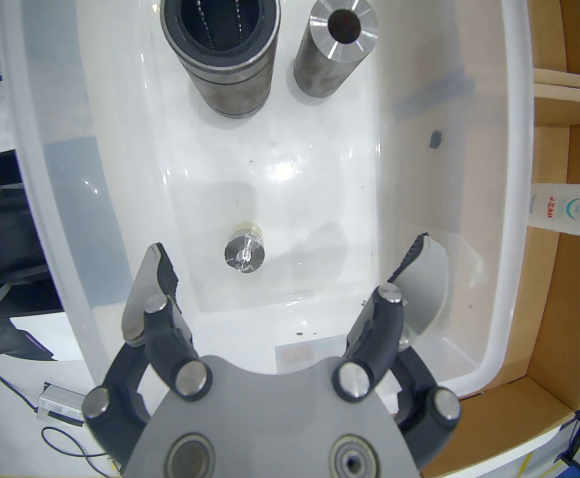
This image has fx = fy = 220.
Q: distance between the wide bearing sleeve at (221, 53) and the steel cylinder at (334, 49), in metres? around 0.060 m
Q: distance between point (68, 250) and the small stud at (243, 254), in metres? around 0.079 m
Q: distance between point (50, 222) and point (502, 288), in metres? around 0.195 m
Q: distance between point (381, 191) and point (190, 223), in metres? around 0.159 m
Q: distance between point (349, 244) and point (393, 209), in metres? around 0.046 m
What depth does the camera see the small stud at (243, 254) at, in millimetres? around 133 mm
